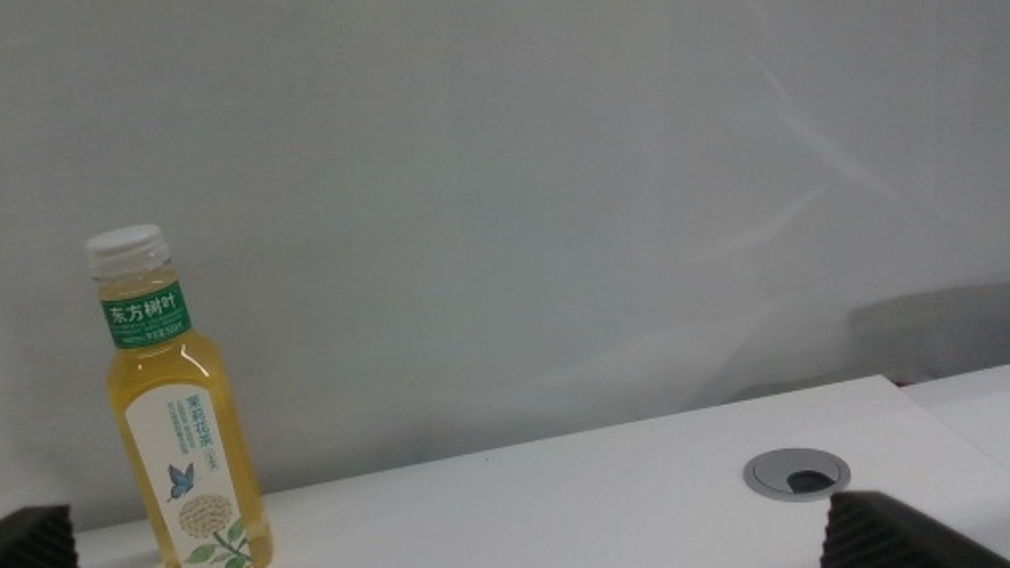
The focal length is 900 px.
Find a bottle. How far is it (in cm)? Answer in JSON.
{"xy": [168, 379], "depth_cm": 48.3}
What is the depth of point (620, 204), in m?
0.603
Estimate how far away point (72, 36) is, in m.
0.532
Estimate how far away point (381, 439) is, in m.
0.644
